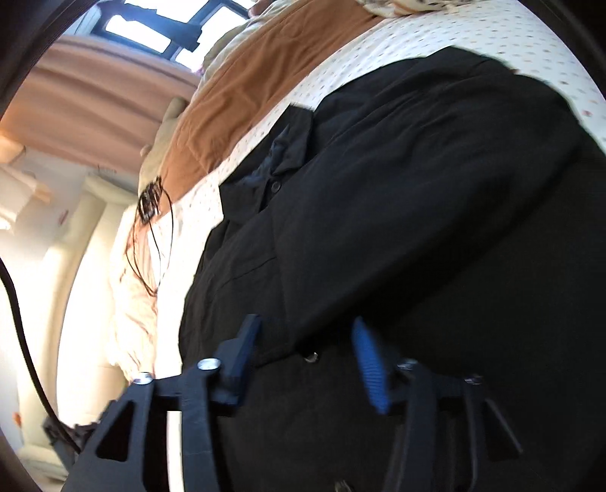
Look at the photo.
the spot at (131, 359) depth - 642mm
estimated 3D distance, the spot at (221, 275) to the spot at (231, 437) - 178mm
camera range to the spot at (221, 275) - 248mm
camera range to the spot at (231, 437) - 176mm
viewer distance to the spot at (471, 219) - 92mm
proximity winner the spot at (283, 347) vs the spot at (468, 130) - the spot at (468, 130)
